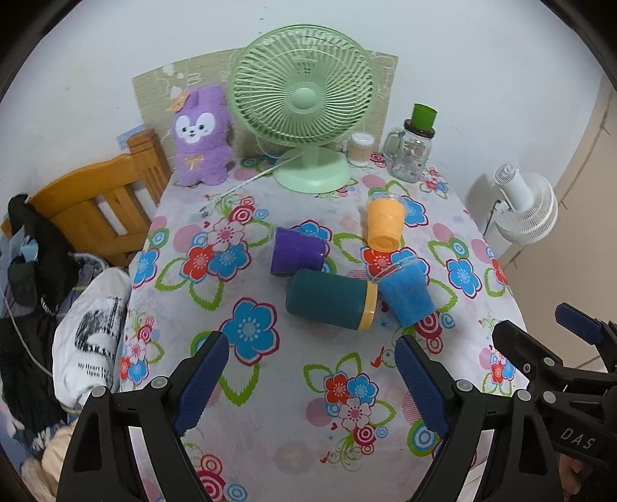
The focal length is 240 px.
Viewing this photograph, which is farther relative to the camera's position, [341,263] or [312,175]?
[312,175]

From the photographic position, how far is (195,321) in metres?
0.31

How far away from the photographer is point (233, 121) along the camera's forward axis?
0.45 meters

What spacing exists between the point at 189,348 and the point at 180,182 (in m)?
0.38

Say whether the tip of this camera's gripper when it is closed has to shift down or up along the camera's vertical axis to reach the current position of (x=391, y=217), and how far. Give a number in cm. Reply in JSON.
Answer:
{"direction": "up", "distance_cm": 11.7}

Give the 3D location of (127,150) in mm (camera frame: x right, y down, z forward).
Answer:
(-452, -293, 401)

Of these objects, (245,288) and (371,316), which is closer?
(371,316)

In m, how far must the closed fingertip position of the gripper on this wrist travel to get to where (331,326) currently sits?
0.20

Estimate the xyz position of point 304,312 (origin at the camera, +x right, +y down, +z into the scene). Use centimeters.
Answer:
(-0.8, 5.4, 29.3)

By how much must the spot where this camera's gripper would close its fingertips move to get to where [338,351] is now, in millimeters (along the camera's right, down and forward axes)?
(37, 74, 170)

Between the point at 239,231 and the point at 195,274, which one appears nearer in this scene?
the point at 195,274

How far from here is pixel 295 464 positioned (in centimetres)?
21.5

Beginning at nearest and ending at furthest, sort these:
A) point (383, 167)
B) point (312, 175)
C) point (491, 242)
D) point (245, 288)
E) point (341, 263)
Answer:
1. point (245, 288)
2. point (341, 263)
3. point (312, 175)
4. point (383, 167)
5. point (491, 242)

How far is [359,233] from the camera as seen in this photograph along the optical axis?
412 millimetres

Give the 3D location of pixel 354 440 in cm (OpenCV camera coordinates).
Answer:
(5.5, 21.2, 23.4)

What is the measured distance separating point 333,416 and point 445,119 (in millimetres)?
748

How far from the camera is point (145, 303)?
1.049ft

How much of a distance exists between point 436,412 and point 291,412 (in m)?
0.24

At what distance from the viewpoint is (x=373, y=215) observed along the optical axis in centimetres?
36.8

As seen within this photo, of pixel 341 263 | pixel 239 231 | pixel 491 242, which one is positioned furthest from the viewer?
pixel 491 242

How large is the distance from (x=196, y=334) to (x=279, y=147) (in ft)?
1.53

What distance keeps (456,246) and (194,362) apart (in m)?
0.47

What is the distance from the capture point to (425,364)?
3.34 inches

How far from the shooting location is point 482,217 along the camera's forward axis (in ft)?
2.87

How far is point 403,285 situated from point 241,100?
35.3 centimetres

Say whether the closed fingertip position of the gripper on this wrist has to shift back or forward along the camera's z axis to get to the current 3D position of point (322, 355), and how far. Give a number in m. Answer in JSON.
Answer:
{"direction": "forward", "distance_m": 0.166}

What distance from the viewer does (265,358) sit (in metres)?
0.29
